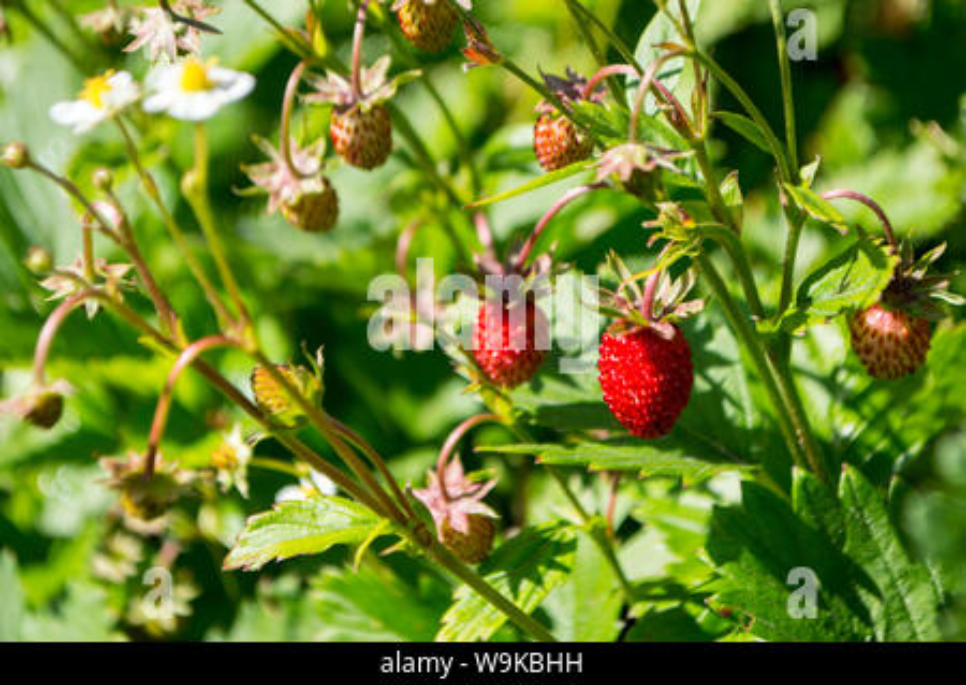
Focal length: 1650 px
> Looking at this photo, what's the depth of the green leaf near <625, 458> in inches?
9.3 in
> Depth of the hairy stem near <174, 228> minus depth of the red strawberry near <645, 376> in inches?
-1.5 in
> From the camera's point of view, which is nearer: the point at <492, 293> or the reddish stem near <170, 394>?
The reddish stem near <170, 394>
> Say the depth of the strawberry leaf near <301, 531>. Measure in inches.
8.8 in
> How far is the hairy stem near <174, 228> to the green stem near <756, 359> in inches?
3.3 in
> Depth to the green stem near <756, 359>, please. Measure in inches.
8.9 in
